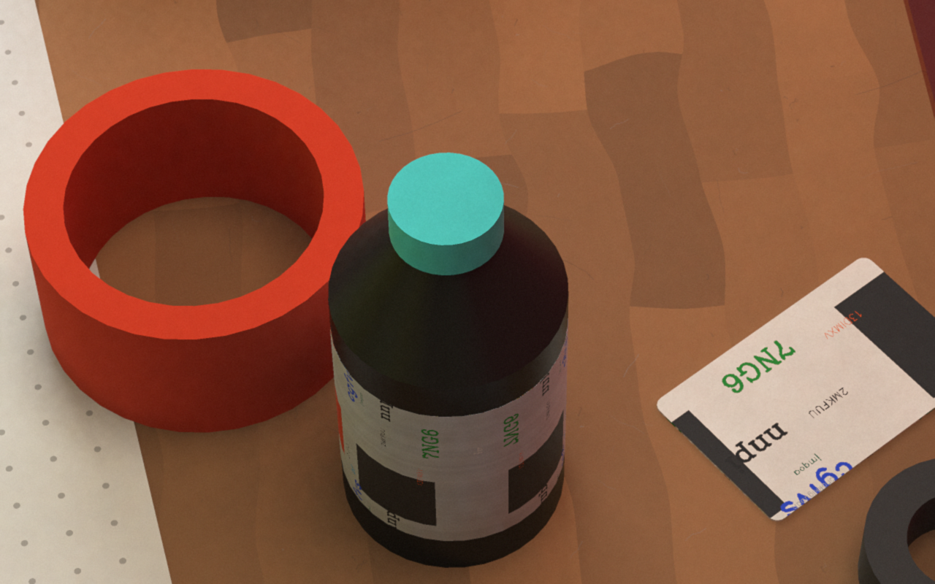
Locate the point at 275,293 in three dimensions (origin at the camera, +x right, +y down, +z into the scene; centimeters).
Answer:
(-5.5, 0.0, 88.1)

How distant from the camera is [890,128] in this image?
0.97m

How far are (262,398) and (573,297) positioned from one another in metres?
0.10

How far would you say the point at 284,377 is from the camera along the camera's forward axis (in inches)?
35.46

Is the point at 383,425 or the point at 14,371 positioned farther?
the point at 14,371

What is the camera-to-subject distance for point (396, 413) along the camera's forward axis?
2.704 ft

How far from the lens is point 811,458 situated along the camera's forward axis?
0.90m

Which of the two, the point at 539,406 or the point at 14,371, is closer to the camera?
the point at 539,406

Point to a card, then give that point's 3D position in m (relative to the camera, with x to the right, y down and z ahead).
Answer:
(812, 390), at (0.102, 0.029, 0.917)

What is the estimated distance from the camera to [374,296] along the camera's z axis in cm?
81.1

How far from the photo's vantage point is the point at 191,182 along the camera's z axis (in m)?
0.95

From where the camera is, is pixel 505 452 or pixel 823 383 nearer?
pixel 505 452

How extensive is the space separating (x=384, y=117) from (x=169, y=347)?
13.9cm

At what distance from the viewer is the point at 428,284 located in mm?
801

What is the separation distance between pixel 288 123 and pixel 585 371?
4.53 inches

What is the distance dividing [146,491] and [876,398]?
216 mm

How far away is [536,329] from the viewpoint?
0.81 meters

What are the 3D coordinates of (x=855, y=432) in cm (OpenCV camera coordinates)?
(11.4, 4.1, 90.8)
